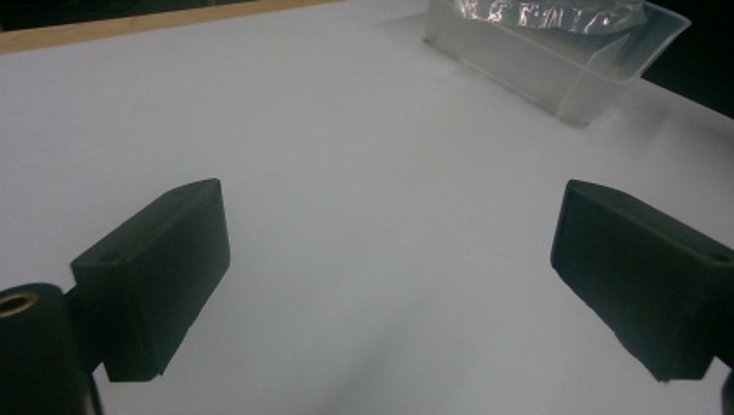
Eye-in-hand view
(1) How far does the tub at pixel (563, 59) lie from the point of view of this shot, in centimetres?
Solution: 34.8 centimetres
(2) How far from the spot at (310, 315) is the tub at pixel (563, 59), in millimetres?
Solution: 330 millimetres
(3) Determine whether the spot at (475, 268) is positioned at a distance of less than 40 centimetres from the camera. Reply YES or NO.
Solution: YES
